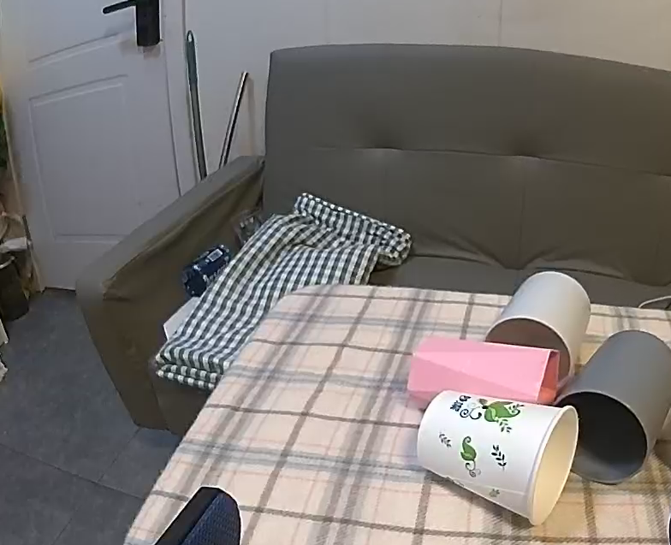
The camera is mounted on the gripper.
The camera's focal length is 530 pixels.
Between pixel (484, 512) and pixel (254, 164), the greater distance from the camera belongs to pixel (254, 164).
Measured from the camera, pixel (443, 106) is 1.044 meters away.
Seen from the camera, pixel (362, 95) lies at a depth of 1.099 meters.
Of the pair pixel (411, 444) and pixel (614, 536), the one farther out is pixel (411, 444).
